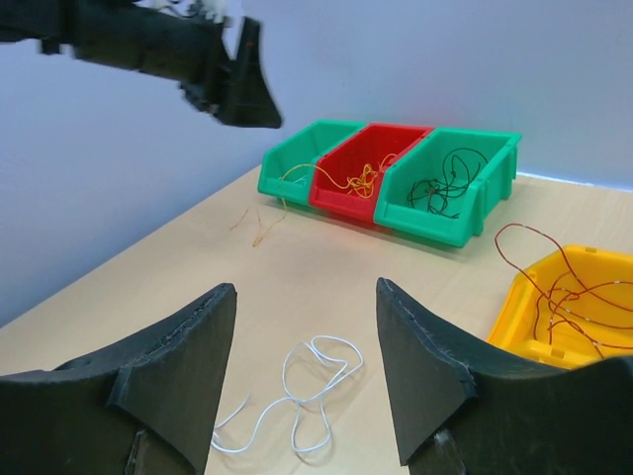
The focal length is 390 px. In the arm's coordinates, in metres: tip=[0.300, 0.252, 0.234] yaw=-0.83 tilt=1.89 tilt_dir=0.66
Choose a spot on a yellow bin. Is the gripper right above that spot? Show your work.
Yellow bin: at (594, 301)
Where the gripper would land: below the image
Offset right in the image ≈ 0.203 m
Offset up in the image ≈ 0.136 m
Image right, in the arm's axes = (cos(yaw), sin(yaw)) = (cos(-0.83), sin(-0.83)) = (0.675, -0.738)
Image up, in the arm's axes = (-sin(yaw), cos(yaw)) = (0.738, 0.675)
Move = offset right × image right + offset up × image up = 0.203 × (0.675, -0.738) + 0.136 × (0.738, 0.675) = (0.237, -0.058) m
Target = tip + move = (0.300, 0.252) + (0.237, -0.058) = (0.537, 0.194) m
Length of the move = √(0.237² + (-0.058)²) = 0.244 m
Lined up (within 0.02 m)? 0.244 ≥ 0.02, so no
